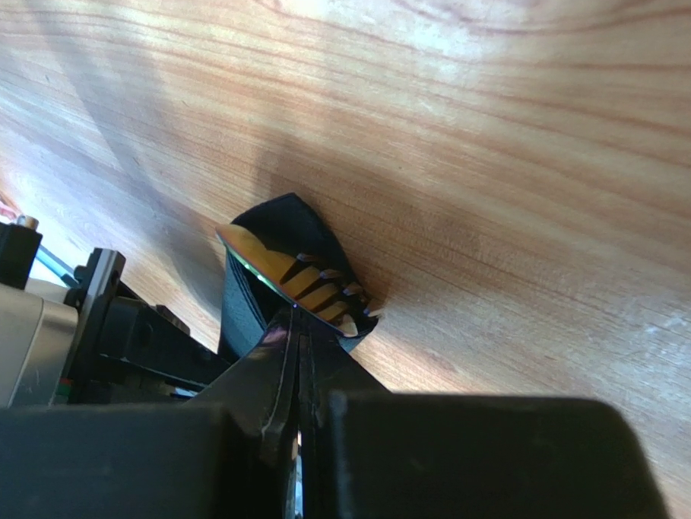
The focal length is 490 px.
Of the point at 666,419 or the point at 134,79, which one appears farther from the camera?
the point at 134,79

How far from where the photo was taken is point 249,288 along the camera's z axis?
0.128m

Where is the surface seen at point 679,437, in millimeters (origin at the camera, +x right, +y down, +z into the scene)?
(62, 33, 97)

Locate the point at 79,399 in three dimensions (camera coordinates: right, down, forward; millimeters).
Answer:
(-88, 46, 153)

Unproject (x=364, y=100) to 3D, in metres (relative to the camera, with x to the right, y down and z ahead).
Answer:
(0.003, -0.027, 0.084)

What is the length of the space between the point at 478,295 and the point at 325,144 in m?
0.044

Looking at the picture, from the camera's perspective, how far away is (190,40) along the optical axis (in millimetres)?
101

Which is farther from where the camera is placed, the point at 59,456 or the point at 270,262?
the point at 270,262

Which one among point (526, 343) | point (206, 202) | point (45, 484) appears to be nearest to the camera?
point (45, 484)

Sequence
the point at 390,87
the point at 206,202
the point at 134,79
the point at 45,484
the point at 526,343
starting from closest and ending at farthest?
1. the point at 45,484
2. the point at 390,87
3. the point at 526,343
4. the point at 134,79
5. the point at 206,202

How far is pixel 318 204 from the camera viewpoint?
11.6 cm

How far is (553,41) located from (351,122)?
0.038 m

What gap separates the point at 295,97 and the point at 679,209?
0.210 feet

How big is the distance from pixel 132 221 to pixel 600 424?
0.234 m

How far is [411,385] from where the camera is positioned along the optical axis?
15.9cm

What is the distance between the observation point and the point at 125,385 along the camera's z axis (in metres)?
0.169

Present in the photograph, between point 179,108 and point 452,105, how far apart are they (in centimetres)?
7.9

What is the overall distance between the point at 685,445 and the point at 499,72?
8.0cm

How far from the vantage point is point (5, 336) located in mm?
107

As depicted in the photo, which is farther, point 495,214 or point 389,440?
point 495,214

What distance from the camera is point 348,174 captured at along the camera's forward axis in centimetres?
10.1

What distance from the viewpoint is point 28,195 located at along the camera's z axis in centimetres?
38.2

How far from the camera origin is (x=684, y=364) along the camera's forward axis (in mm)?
83
